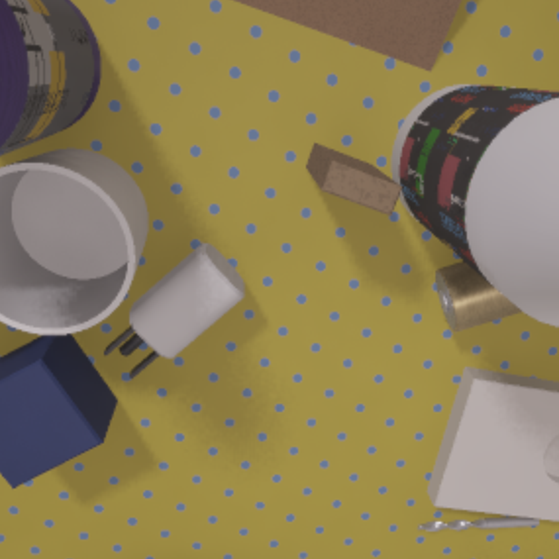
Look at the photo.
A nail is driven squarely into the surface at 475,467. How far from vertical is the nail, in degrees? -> Approximately 0°
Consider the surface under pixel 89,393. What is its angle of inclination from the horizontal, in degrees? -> Approximately 90°
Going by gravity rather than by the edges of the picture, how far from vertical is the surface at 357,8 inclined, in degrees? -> Approximately 70°
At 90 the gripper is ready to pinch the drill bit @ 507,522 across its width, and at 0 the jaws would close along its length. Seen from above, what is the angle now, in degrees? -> Approximately 3°
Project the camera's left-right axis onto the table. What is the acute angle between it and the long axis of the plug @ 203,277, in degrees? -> Approximately 41°
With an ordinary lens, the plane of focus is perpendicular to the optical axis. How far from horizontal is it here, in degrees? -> Approximately 16°
